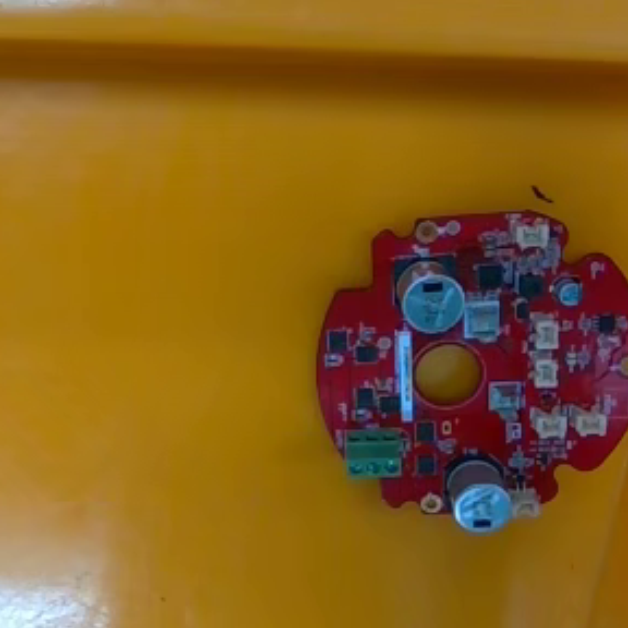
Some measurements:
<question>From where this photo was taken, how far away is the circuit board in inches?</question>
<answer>9.3 inches</answer>
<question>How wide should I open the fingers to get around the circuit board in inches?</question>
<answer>3.3 inches</answer>
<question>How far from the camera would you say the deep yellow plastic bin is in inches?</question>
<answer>8.9 inches</answer>
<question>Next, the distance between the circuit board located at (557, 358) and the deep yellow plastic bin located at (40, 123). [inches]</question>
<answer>6.1 inches</answer>
